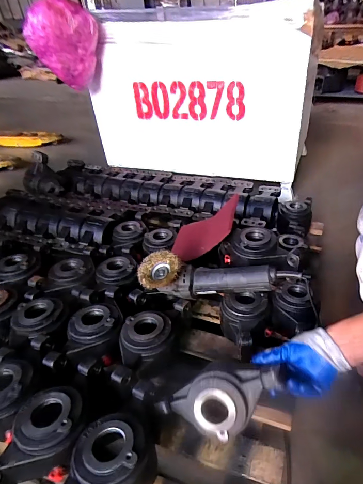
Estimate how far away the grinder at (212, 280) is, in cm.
67.1
